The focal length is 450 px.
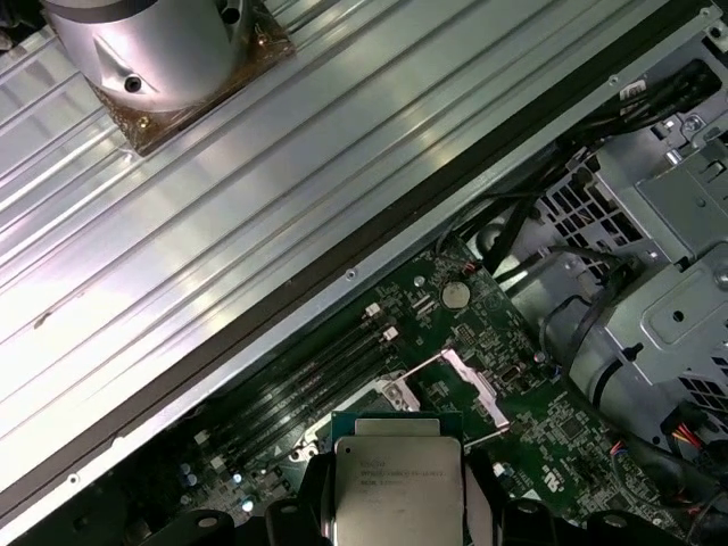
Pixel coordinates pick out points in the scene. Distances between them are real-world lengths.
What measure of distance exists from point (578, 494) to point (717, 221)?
0.197m

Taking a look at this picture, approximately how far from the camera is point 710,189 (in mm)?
248

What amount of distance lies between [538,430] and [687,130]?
207 millimetres

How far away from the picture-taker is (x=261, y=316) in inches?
7.12

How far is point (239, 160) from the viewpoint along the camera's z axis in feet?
1.232

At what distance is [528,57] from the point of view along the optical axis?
0.374 meters

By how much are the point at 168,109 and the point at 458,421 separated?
34.2 cm

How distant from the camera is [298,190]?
0.372 m

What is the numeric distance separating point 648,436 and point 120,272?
1.407ft

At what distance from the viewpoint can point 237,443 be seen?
32.0 cm

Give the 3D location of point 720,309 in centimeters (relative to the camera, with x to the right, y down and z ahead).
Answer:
(19.4, 1.6, 24.1)

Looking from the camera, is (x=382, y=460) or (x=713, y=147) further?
(x=713, y=147)

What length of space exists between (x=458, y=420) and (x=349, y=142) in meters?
0.271

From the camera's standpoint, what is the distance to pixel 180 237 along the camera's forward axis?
372mm

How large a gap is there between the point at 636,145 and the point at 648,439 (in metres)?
0.212

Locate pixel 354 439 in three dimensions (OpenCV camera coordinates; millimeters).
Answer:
(-3, 53, 151)

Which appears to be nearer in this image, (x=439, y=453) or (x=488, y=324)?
(x=439, y=453)

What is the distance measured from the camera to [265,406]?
0.323m

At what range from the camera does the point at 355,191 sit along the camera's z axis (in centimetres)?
37.0

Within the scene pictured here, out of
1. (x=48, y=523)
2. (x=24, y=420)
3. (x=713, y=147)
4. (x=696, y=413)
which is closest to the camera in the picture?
(x=48, y=523)

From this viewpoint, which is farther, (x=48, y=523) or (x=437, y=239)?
(x=437, y=239)

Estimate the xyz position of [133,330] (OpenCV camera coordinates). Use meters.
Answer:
(-0.187, 0.041, 0.366)

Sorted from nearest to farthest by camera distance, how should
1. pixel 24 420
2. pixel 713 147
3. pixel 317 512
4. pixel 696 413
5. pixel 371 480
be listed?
pixel 317 512 → pixel 371 480 → pixel 713 147 → pixel 696 413 → pixel 24 420
